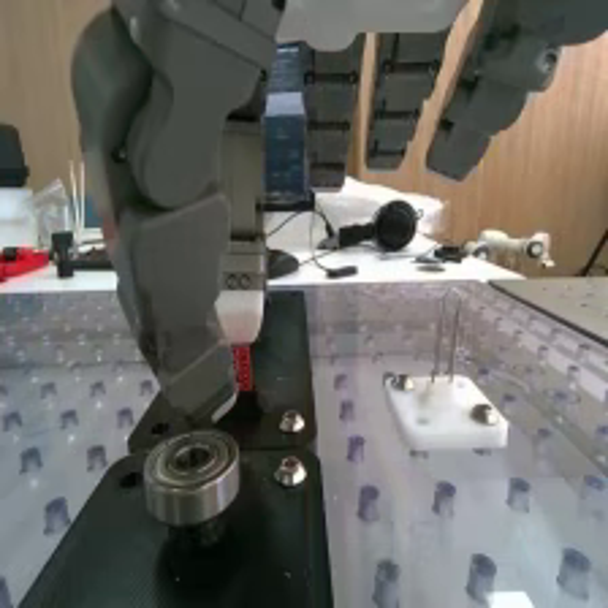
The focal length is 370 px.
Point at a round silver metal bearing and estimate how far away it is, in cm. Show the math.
Pixel: (194, 479)
Opposite edges: (145, 477), (240, 477)
Span in pixels = 240 - 145 = 95 px
Real span ≈ 2.3 cm
Depth = focal length * real span / span in pixels = 370 * 2.3 / 95 = 9.0 cm
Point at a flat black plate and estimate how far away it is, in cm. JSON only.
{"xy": [267, 544], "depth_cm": 9.3}
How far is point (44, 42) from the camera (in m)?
2.504
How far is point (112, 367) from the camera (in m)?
0.210
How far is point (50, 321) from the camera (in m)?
0.284
